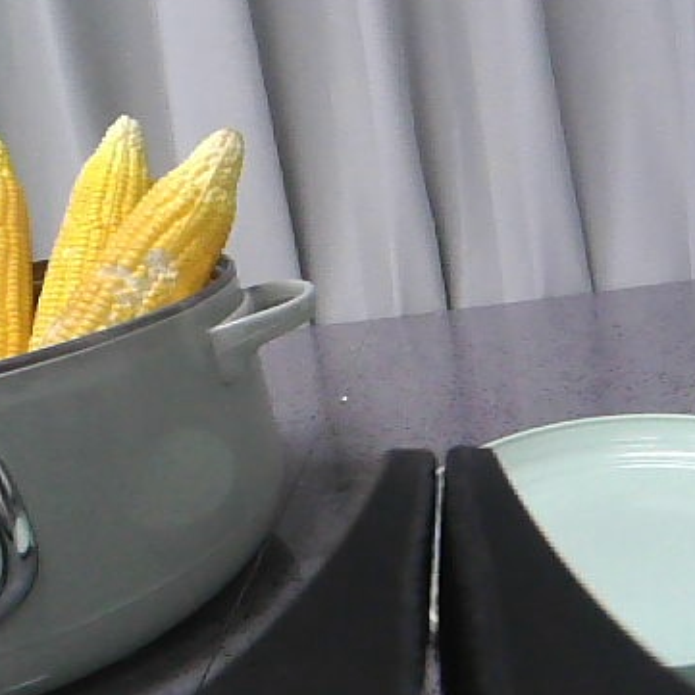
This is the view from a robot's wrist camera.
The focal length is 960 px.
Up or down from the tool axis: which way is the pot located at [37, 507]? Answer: down
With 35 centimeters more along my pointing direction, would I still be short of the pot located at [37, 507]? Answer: nope
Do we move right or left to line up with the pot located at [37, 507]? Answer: left
